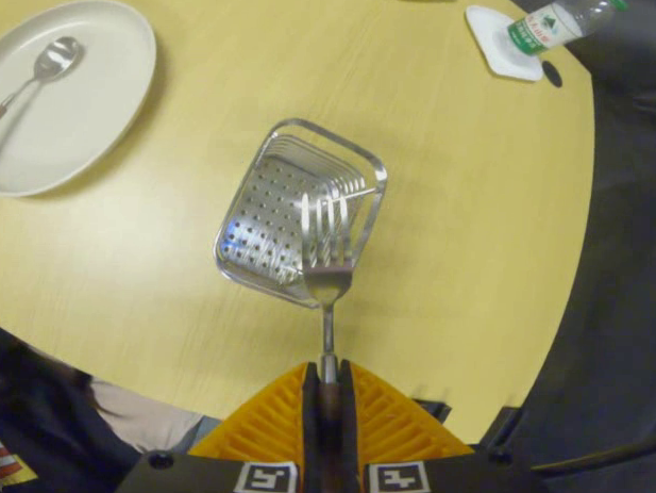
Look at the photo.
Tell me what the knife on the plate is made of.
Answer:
It's a spoon, not a knife; it looks metal.
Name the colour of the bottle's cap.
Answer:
The bottle's cap is green.
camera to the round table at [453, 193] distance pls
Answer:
33.7 centimetres
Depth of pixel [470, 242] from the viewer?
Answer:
34.5 centimetres
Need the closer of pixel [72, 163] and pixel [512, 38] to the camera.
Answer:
pixel [72, 163]
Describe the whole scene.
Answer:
A gripper with orange fingers holds a fork over a perforated metal basket on a light wood-toned table. A plate with a spoon on it sits at the left, and a plastic bottle lies near the top right. The area beyond the table is mostly dark.
